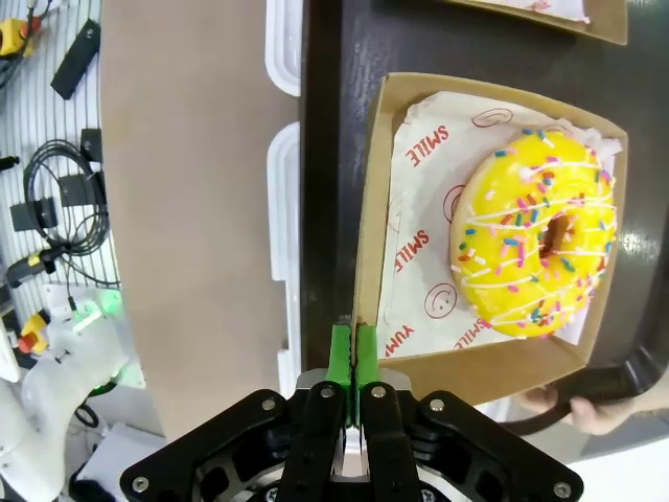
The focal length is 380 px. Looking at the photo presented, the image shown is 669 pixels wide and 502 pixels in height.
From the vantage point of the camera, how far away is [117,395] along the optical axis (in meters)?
1.779

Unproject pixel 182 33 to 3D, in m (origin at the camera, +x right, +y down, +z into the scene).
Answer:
(-0.184, -0.270, 0.377)

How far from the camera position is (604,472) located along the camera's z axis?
1.892ft

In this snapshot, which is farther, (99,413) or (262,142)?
(99,413)

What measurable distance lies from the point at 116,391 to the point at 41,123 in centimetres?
167.4

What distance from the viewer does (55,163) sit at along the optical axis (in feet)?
1.916

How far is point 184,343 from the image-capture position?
1.695 feet

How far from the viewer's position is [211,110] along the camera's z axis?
40.7 cm

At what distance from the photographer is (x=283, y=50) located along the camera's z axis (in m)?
0.362

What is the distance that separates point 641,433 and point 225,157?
89.5cm

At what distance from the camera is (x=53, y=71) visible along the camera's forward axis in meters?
0.531

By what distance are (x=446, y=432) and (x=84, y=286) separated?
792mm

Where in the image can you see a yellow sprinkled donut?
(537, 234)

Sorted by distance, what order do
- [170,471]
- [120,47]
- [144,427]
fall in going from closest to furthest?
[170,471] → [120,47] → [144,427]

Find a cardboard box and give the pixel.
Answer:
(382, 200)

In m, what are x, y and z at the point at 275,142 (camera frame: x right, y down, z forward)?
(-0.063, -0.123, 0.386)

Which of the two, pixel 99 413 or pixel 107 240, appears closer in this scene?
pixel 107 240

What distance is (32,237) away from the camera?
2.118 ft

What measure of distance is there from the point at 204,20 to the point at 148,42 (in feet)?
0.260
